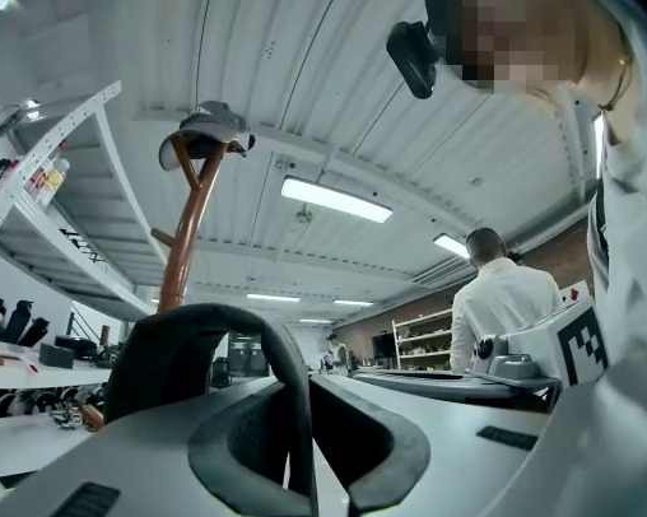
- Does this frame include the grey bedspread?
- nope
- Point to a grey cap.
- [206, 127]
